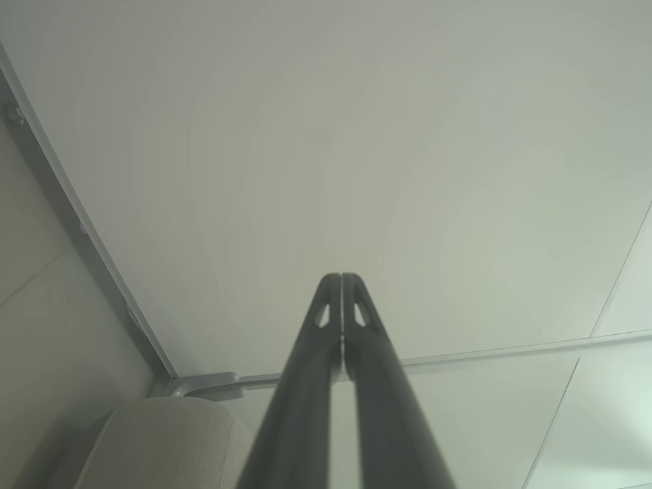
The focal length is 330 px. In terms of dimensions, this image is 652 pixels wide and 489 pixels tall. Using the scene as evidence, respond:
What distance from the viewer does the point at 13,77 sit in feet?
1.762

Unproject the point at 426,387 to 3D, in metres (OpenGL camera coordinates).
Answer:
(0.307, -0.438, -0.975)

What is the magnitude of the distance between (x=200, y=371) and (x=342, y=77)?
0.813m

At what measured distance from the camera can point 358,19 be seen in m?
0.504

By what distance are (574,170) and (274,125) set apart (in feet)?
1.929

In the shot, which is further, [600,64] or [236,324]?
[236,324]

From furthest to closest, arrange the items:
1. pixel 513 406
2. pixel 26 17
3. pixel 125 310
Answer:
pixel 513 406
pixel 125 310
pixel 26 17

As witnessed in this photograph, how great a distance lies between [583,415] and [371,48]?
53.10 inches

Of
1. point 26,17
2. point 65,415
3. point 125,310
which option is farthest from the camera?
point 125,310

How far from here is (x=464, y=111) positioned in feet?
1.885

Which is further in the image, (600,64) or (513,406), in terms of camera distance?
(513,406)

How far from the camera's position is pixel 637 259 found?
0.742 metres

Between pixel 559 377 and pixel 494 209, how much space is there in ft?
2.258

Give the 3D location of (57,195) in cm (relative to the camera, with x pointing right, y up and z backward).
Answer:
(-55.3, 10.0, -70.4)

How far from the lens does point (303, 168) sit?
623 mm

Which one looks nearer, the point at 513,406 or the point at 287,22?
the point at 287,22

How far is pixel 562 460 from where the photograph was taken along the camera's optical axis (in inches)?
48.29

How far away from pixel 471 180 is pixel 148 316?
0.784 m

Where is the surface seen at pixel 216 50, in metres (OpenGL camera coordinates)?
(-0.167, 0.297, -0.524)

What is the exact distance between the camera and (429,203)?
0.666 meters

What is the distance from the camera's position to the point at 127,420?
586mm

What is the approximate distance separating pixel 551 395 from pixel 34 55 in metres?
1.512

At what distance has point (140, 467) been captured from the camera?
1.663 ft
